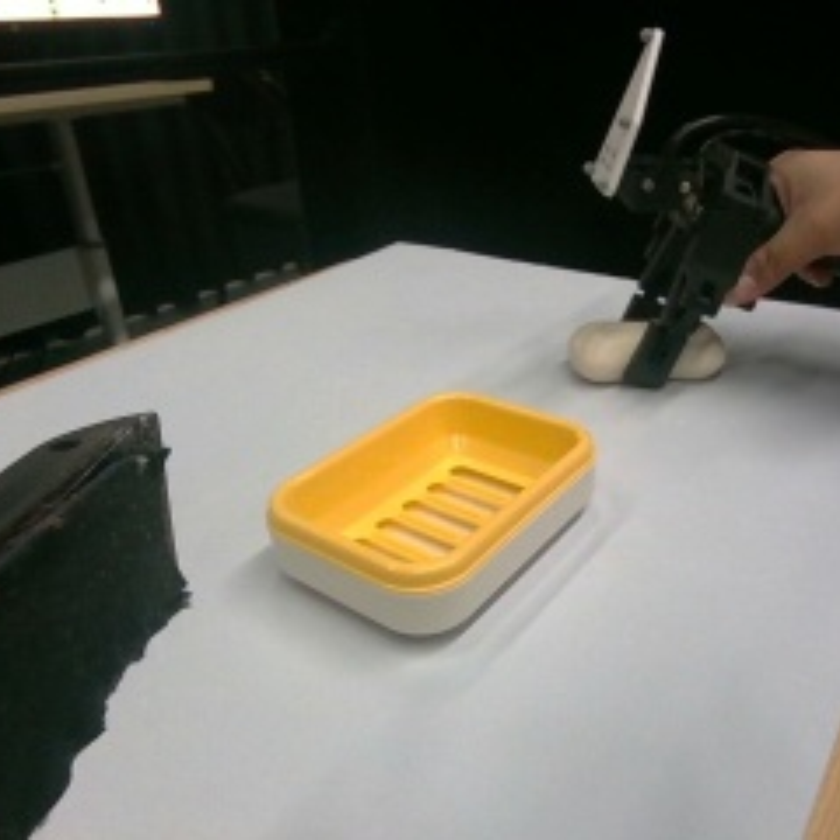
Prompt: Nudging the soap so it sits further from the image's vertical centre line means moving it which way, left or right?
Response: Right

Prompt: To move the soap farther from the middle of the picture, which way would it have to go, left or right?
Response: Right

